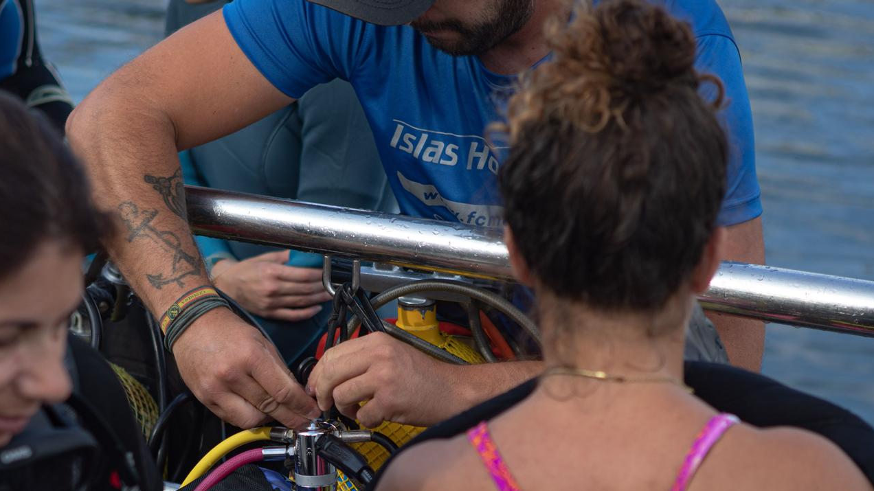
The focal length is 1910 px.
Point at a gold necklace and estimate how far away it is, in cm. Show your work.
Location: (611, 377)
Opposite edges: (539, 373), (690, 389)
Apparent span = √((690 − 539)² + (389 − 373)²) = 152 px
Actual span ≈ 10.8 cm
Distance from the camera = focal length × actual span ÷ apparent span = 1910 × 10.8 ÷ 152 = 135.7 cm
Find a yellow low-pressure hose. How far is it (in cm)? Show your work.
Location: (225, 450)
Opposite edges: (181, 481), (270, 426)
Apparent span = √((270 − 181)² + (481 − 426)²) = 105 px
Actual span ≈ 9.5 cm
Distance from the camera = focal length × actual span ÷ apparent span = 1910 × 9.5 ÷ 105 = 172.8 cm
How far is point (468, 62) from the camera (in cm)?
184.8
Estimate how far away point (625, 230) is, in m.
1.30
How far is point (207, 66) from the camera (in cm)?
190.5
